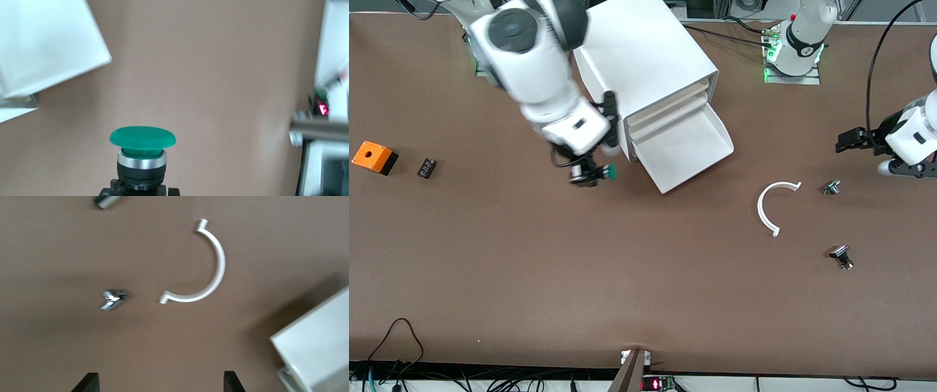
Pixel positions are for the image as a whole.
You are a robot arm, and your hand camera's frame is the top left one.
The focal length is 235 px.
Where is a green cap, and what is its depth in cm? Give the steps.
Pixel: (142, 138)
Endpoints: (111, 142), (175, 142)
Apparent size = 175 - 111 = 64 px
True size ~ 3.6 cm
Distance from the camera = focal length * true size / apparent size = 235 * 3.6 / 64 = 13.2 cm
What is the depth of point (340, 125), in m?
0.433
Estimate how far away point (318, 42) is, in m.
0.555
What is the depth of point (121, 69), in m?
0.487
